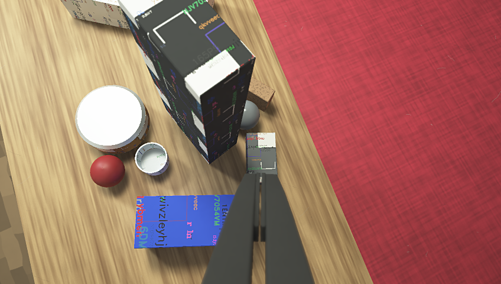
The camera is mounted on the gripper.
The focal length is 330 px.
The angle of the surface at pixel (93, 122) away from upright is 90°.
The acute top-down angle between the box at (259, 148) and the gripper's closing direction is 86°.
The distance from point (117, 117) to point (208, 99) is 22.8 centimetres.
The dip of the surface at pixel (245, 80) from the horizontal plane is 90°.
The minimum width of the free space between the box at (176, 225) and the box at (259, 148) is 1.7 centimetres.
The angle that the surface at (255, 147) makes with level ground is 0°.
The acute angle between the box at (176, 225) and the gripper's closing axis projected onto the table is 3°.
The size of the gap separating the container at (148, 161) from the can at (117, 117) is 1.0 centimetres.
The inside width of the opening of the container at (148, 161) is 3.6 centimetres.
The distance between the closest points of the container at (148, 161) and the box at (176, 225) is 3.1 centimetres.
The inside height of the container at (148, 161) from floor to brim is 2.2 centimetres.
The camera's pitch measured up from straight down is 15°.
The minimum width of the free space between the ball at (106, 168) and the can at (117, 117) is 0.5 centimetres.
